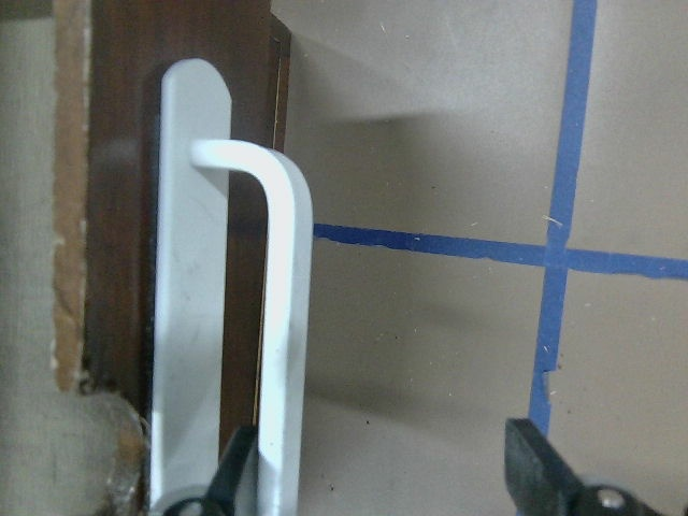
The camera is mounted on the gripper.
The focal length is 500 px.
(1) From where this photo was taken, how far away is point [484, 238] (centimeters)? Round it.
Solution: Approximately 25 centimeters
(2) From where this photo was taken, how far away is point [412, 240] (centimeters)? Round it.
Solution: Approximately 27 centimeters
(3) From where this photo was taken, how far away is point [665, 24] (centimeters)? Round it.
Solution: Approximately 21 centimeters
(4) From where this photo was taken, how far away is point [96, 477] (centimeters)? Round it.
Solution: Approximately 19 centimeters
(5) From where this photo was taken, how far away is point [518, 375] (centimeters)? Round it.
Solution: Approximately 25 centimeters
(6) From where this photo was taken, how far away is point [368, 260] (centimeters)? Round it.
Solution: Approximately 28 centimeters
